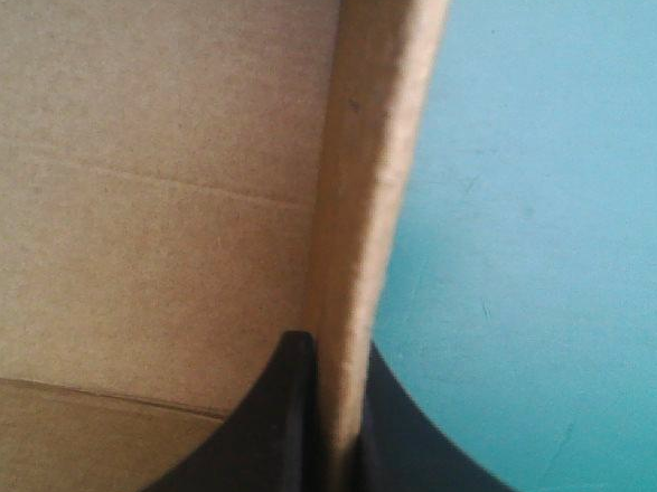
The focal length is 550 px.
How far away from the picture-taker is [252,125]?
0.573ft

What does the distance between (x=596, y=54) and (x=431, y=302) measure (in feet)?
0.326

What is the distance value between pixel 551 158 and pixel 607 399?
0.090 metres

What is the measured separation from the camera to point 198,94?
0.172 m

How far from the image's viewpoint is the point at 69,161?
0.580ft

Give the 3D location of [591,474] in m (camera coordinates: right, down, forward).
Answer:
(0.097, 0.084, 0.211)

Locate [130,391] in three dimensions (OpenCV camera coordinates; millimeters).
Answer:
(-68, 50, 191)

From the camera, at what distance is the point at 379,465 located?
0.073 metres

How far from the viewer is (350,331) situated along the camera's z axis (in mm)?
92

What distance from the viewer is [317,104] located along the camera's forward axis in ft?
0.567

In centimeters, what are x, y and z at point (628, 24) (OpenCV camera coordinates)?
(9.8, -7.3, 18.2)

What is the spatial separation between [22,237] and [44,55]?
0.193ft

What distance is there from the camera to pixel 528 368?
0.665 ft

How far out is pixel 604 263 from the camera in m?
0.196

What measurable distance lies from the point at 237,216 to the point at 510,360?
0.110 meters

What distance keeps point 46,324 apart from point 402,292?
0.400 feet

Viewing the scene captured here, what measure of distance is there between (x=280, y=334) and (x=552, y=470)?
11.4 cm

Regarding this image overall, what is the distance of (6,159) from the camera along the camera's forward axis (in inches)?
6.94
